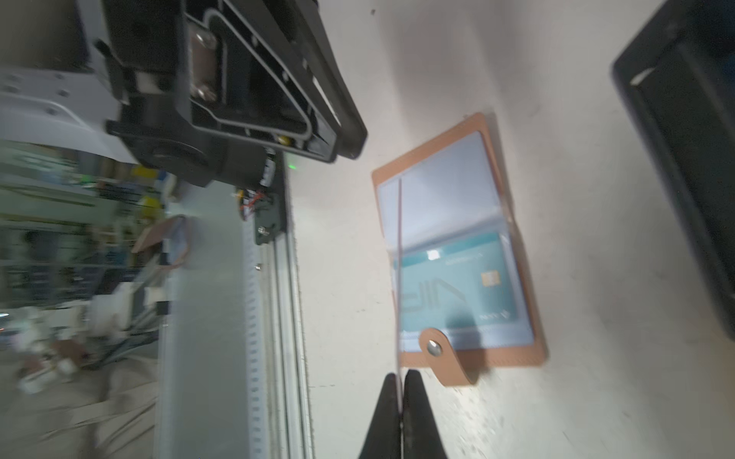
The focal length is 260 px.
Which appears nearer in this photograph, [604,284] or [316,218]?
[604,284]

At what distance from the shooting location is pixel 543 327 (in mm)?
150

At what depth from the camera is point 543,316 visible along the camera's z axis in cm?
15.1

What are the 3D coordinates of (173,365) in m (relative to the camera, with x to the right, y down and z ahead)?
(-0.423, 0.244, 0.525)

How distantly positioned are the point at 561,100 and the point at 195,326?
0.609 m

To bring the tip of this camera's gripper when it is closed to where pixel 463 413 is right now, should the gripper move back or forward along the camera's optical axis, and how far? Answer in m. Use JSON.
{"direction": "forward", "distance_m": 0.076}

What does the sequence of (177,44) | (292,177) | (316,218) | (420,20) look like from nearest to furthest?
(177,44), (420,20), (316,218), (292,177)

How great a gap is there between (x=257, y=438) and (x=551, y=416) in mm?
338

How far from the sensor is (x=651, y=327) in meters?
0.124

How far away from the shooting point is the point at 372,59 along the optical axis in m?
0.267

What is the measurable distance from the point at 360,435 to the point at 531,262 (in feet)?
0.624

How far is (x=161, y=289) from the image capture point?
2.077 feet

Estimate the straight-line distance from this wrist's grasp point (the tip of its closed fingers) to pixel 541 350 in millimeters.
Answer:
103

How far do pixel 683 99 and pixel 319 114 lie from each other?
15.7cm

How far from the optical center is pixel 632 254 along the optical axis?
131mm

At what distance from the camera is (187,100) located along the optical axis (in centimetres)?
12.2

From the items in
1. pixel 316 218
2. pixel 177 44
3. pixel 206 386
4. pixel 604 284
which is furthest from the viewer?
pixel 206 386

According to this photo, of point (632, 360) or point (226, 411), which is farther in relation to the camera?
point (226, 411)

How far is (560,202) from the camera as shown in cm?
15.3

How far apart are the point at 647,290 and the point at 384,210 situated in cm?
17.0

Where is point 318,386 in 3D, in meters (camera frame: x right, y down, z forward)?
(-0.062, 0.140, 0.259)

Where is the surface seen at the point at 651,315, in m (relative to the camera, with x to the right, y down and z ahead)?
(0.132, 0.035, 0.125)

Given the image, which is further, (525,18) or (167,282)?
(167,282)

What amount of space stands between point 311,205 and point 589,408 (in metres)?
0.282

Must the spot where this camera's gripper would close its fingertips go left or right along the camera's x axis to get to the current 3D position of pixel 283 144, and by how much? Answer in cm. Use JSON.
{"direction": "left", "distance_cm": 5.3}

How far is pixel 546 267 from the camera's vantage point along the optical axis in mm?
153

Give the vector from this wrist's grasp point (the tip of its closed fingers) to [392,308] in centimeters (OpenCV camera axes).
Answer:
(0.6, 0.5, 12.1)
